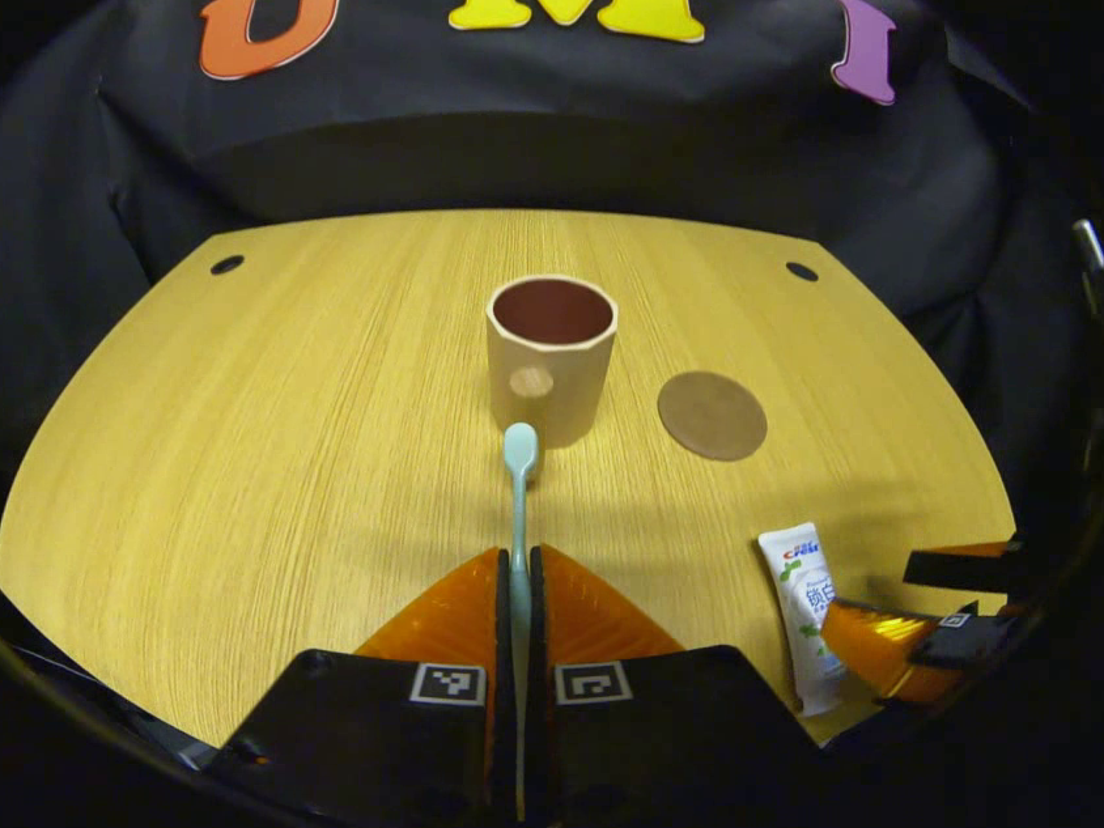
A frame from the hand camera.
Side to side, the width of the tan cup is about 5.7 centimetres.
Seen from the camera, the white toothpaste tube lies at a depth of 17.3 centimetres.
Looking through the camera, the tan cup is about 23.1 centimetres away.
